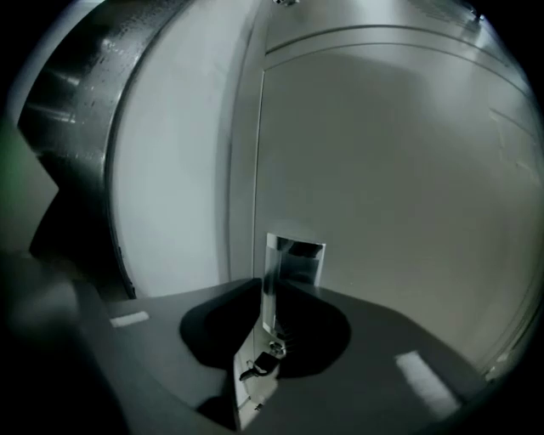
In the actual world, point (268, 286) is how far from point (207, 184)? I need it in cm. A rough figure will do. approximately 11 cm
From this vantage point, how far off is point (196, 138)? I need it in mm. approximately 95 mm
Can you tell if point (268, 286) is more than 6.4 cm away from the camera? yes
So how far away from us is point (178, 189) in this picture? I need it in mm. approximately 91 mm
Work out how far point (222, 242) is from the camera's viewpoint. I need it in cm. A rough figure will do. approximately 13 cm
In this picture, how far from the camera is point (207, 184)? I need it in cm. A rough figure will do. approximately 11 cm
